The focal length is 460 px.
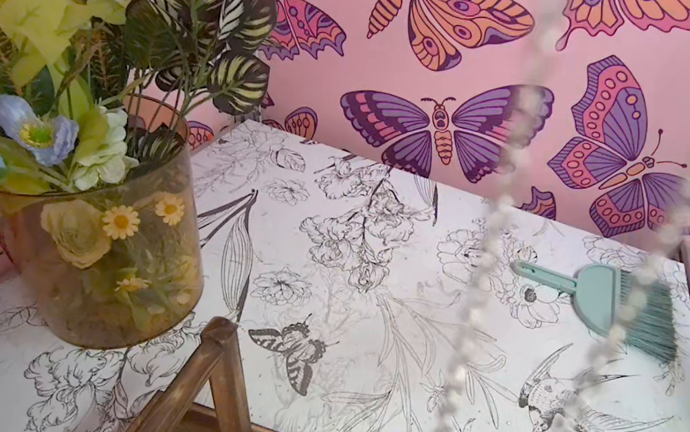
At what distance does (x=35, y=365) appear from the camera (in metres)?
0.44

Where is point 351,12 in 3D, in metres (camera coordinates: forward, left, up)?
(0.702, -0.016, 0.272)

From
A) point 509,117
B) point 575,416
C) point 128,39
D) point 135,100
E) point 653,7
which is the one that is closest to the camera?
point 575,416

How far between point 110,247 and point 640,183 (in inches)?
25.25

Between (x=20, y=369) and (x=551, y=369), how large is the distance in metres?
0.49

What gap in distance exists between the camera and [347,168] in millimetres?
725

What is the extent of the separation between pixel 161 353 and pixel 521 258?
0.42 m

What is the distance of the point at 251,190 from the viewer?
0.67m

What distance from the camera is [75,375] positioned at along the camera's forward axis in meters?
0.43

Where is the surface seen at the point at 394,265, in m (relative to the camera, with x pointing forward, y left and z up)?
(0.560, -0.064, -0.058)

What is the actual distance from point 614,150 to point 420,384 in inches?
16.68

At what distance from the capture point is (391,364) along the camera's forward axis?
448 mm

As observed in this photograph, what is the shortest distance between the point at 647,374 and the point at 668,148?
0.30 metres

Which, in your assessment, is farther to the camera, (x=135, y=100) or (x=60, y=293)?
(x=135, y=100)

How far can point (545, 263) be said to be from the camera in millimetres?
571

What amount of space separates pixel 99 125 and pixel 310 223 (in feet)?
0.94

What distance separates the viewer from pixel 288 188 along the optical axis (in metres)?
0.67

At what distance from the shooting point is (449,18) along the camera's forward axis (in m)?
0.64

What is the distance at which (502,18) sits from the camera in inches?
23.80

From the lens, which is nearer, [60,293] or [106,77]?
[60,293]

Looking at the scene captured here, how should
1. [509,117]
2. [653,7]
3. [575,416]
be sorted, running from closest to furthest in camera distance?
1. [575,416]
2. [653,7]
3. [509,117]

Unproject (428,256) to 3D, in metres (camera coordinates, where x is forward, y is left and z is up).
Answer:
(0.574, -0.108, -0.050)

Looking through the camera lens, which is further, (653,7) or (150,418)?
(653,7)
